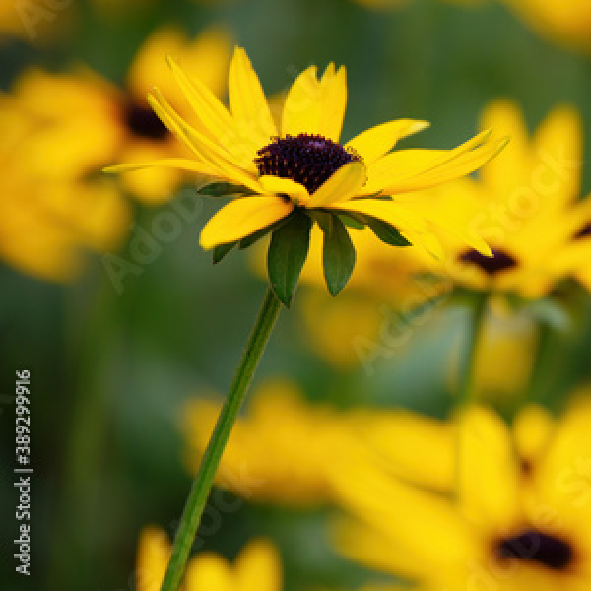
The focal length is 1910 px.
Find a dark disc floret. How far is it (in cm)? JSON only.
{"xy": [304, 160], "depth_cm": 30.7}
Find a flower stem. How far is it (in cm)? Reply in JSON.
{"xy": [221, 438], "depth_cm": 26.9}
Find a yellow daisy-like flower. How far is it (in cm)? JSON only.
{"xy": [306, 172], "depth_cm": 30.2}
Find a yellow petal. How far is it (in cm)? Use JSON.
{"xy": [430, 166], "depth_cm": 29.6}
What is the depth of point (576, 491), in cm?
37.0
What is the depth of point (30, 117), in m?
0.489
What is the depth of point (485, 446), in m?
0.361
